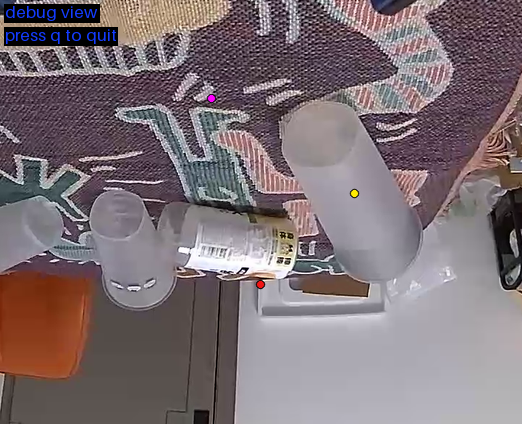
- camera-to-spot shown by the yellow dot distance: 368 mm
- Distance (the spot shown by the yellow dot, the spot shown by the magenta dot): 118 mm
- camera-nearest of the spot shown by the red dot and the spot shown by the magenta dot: the spot shown by the magenta dot
